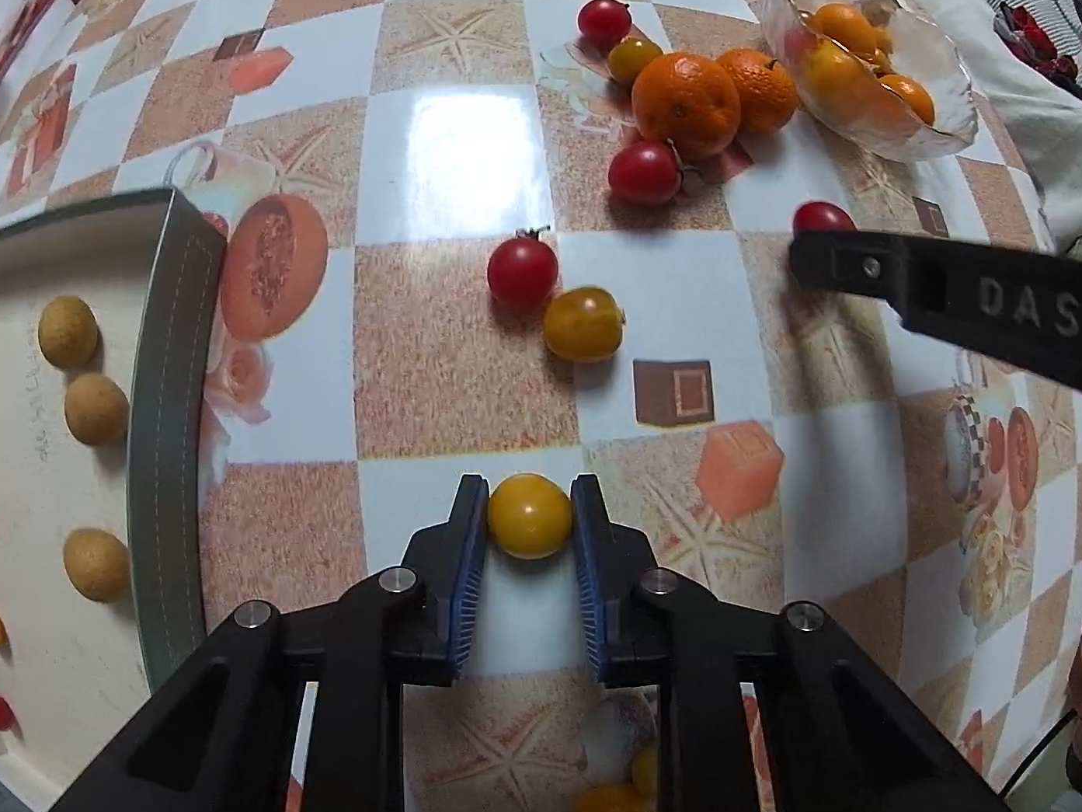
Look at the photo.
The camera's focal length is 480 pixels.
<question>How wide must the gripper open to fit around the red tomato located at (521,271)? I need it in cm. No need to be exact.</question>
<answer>2 centimeters</answer>
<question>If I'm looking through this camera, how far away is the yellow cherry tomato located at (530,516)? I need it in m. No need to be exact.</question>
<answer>0.11 meters</answer>
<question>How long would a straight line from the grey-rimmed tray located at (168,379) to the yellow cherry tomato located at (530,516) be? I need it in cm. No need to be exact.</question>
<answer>11 centimeters</answer>
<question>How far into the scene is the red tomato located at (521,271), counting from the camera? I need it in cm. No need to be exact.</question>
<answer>12 centimeters</answer>
